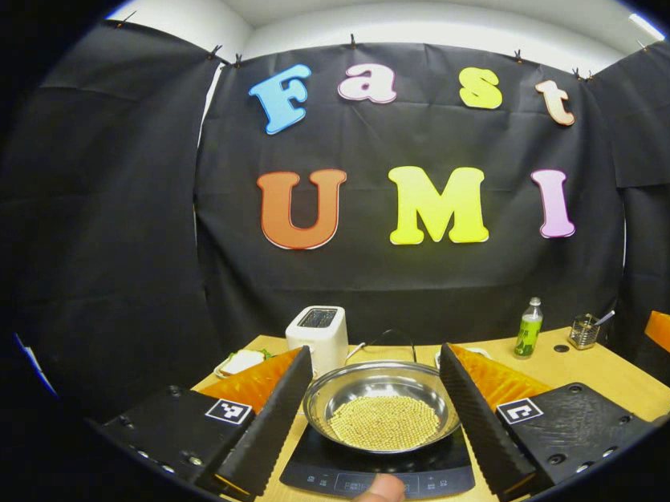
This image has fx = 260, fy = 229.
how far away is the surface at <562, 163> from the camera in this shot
64.4 centimetres.

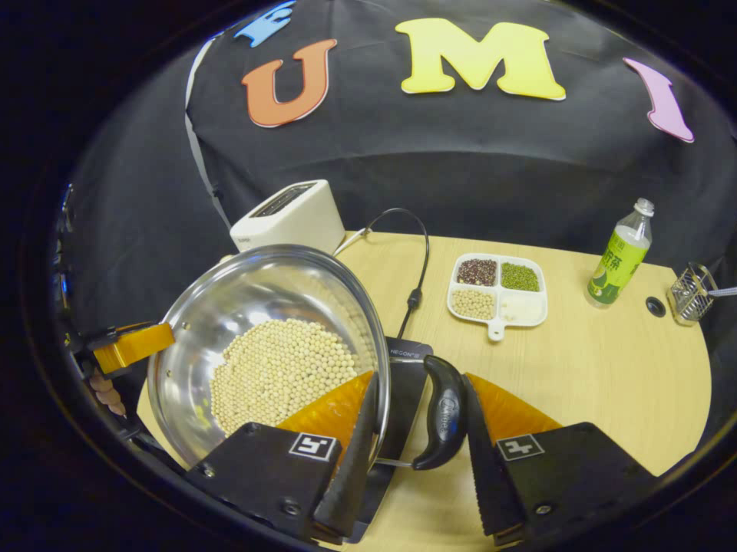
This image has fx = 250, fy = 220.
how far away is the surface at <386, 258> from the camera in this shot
49.5 centimetres.

